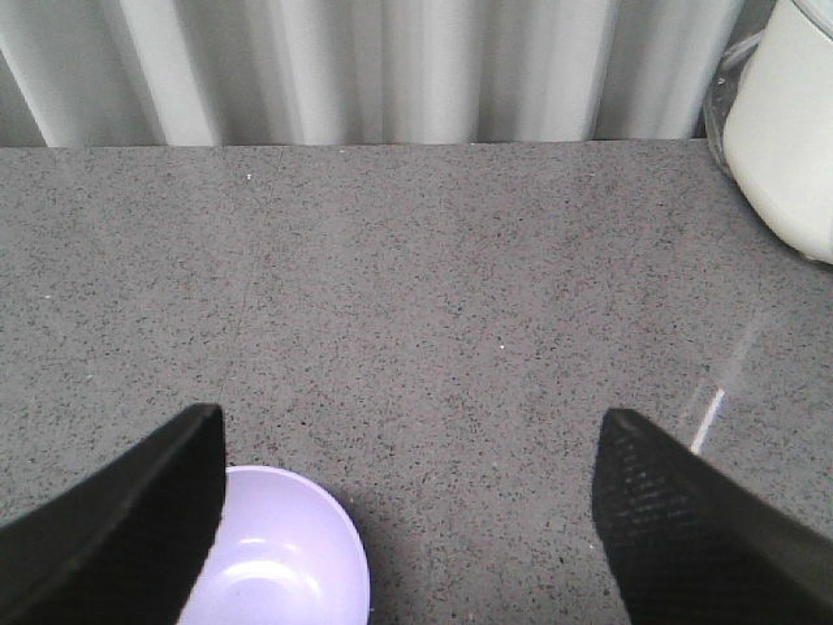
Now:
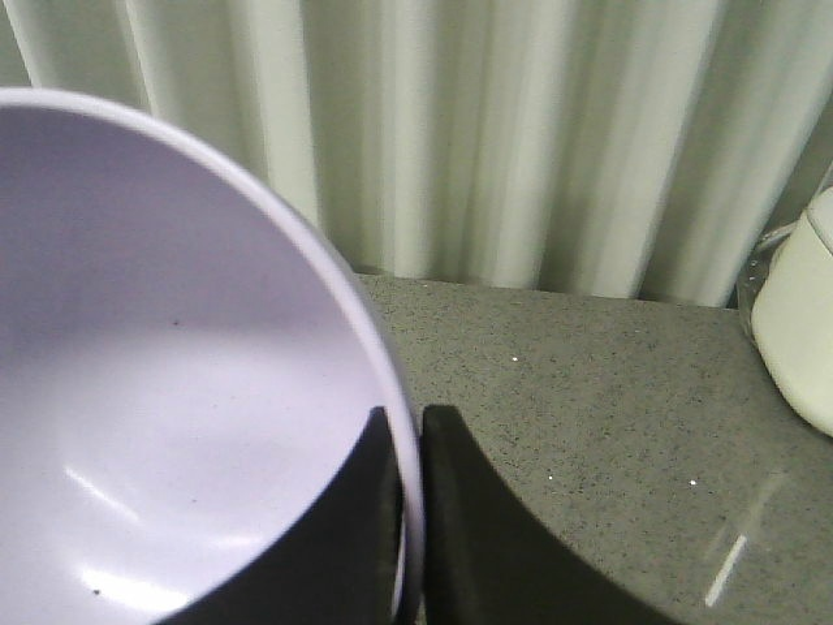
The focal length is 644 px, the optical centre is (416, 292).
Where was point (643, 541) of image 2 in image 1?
[615, 404]
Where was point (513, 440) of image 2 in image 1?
[455, 311]
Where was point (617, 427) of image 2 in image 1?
[576, 282]
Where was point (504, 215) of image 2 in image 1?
[424, 49]
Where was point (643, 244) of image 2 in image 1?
[592, 68]
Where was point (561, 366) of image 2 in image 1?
[507, 223]
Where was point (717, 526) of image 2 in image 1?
[700, 377]
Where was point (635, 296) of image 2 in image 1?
[589, 139]
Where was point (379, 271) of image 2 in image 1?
[286, 144]
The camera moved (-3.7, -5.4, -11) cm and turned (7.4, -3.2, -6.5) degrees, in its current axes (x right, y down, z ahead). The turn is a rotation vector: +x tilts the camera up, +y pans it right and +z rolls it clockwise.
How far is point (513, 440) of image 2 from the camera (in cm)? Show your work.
In image 1: (455, 311)
Lens distortion: small
Corrected for the turn = (455, 311) rotated by (-7.4, 3.2, 6.5) degrees = (485, 402)
Disparity in y = 402 - 440 = -38 px
Pixels from centre = 402 - 292 = 110 px
Depth = (focal length × move down - pixels from centre × move ahead) / disparity = (644 × (-5.4) - 110 × (-11)) / (-38) = (-3477.6 - (-1210)) / (-38) = -2267.6 / (-38) = 59.7 cm
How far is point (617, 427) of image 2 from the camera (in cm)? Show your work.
In image 1: (576, 282)
Lens distortion: small
Corrected for the turn = (576, 282) rotated by (-7.4, 3.2, 6.5) degrees = (612, 387)
Disparity in y = 387 - 427 = -40 px
Pixels from centre = 387 - 292 = 95 px
Depth = (focal length × move down - pixels from centre × move ahead) / disparity = (644 × (-5.4) - 95 × (-11)) / (-40) = (-3477.6 - (-1045)) / (-40) = -2432.6 / (-40) = 60.8 cm
